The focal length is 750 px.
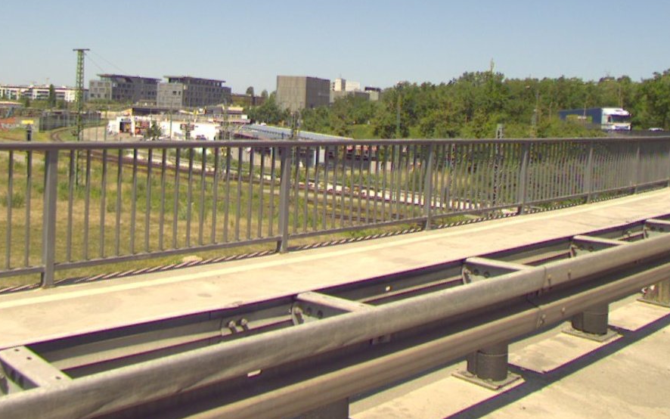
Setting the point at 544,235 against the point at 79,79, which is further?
the point at 79,79

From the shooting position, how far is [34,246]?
46.1 meters

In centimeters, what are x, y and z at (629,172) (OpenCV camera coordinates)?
(497, -67, 1380)

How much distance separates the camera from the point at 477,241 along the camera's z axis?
8019 millimetres

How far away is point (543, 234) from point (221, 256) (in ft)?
129

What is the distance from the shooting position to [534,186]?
34.9 feet

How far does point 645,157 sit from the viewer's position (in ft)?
47.5

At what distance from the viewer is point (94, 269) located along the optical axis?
4069 centimetres

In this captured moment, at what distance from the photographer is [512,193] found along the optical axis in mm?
10154

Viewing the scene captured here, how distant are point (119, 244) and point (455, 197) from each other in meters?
42.4

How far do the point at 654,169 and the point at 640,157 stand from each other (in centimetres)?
101

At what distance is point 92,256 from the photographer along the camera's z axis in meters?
44.5

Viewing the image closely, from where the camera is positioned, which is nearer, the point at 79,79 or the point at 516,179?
the point at 516,179

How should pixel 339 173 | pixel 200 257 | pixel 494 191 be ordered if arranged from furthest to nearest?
1. pixel 200 257
2. pixel 494 191
3. pixel 339 173

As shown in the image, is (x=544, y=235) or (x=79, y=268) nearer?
(x=544, y=235)

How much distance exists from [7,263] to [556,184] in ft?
118

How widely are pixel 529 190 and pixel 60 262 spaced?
36641 millimetres

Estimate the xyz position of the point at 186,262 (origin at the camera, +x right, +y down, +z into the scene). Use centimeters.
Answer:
(-853, 292, 4275)

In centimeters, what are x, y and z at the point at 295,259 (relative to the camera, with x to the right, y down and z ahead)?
(-260, 296, 4741)

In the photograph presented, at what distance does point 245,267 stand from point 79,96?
3526 centimetres

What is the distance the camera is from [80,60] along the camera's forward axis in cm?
6986

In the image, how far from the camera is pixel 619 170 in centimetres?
1334

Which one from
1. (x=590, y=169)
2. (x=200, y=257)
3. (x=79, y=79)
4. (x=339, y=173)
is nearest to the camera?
(x=339, y=173)
